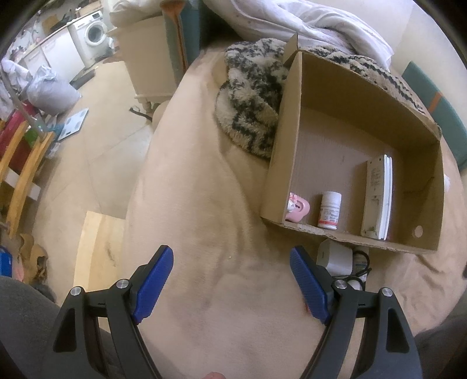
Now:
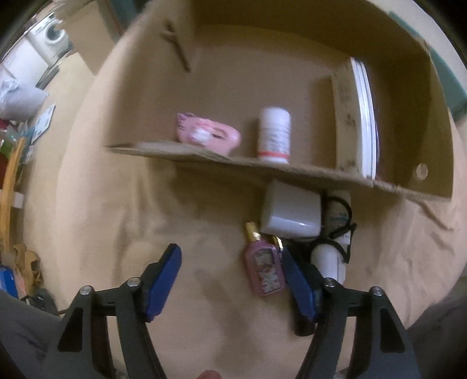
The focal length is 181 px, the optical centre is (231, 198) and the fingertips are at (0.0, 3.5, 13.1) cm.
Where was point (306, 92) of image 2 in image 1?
[351, 174]
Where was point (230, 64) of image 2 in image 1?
[306, 147]
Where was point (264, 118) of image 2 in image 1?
[327, 198]
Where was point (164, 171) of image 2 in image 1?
[259, 226]
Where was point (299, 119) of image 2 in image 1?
[344, 196]
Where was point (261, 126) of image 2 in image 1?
[325, 203]
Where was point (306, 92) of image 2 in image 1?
[350, 174]
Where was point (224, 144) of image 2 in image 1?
[301, 213]
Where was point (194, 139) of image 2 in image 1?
[287, 209]
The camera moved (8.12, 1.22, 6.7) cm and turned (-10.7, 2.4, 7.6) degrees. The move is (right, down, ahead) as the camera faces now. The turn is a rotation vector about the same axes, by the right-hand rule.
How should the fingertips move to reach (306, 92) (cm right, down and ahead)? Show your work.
Same point in image 1: (351, 174)
Lens distortion: too large to triangulate
Depth: about 15.4 cm
Right of the camera: about 8.0 cm
Down from the camera: about -11.2 cm
From the fingertips = (right, down, depth) - fingertips = (8.0, -11.2, 15.4) - (0.0, 3.5, 13.1) = (8.0, -14.7, 2.3) cm
Between the fingers? no
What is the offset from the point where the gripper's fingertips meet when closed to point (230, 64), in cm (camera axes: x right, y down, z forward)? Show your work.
Same point in image 1: (306, 147)
Lens distortion: too large to triangulate
Depth: about 14.9 cm
Right of the camera: about -0.1 cm
Down from the camera: about -13.9 cm
From the fingertips = (right, down, depth) - fingertips = (-0.1, -13.9, 14.9) - (0.0, 3.5, 13.1) = (-0.1, -17.4, 1.8) cm
Between the fingers? no
